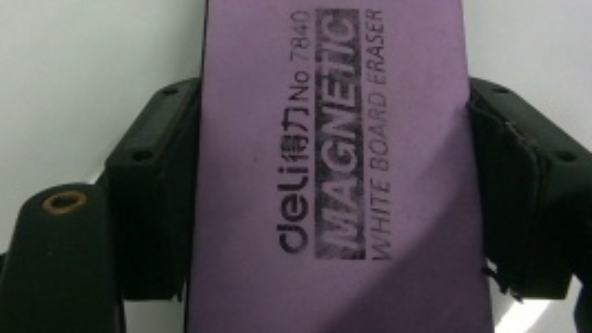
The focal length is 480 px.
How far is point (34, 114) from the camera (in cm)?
12.3
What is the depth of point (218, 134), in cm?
8.2
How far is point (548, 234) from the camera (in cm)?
6.7
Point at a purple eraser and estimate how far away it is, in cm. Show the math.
Location: (338, 240)
Endpoints: (202, 120), (466, 120)
Size in the image = 466 - 202 = 264 px
Physical size ~ 4.5 cm
Distance from the camera = focal length * physical size / size in the image = 480 * 4.5 / 264 = 8.2 cm
